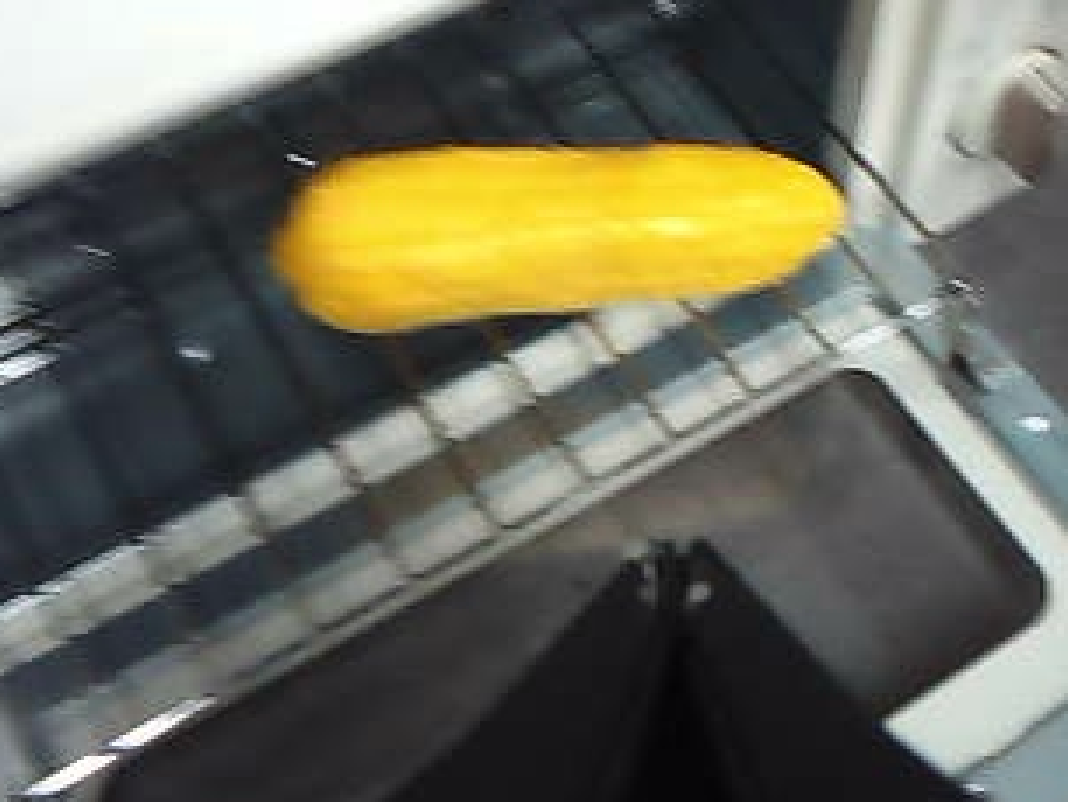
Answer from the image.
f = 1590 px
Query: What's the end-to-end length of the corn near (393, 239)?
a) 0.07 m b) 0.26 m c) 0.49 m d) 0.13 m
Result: d) 0.13 m
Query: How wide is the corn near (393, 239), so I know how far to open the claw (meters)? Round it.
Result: 0.04 m
